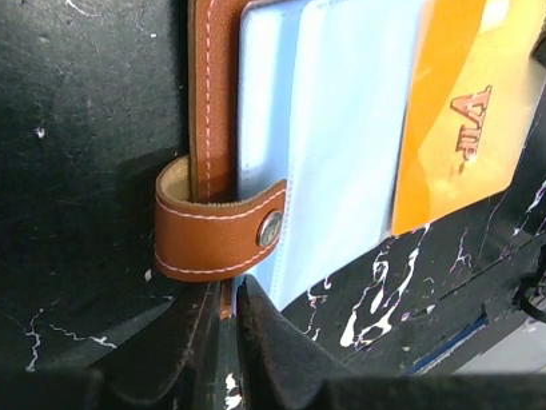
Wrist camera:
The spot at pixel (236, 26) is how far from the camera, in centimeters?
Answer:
10.4 cm
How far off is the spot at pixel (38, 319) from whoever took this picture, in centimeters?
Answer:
11.9 cm
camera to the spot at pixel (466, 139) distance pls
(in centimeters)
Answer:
17.8 cm
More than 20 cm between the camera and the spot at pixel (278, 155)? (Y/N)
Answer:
N
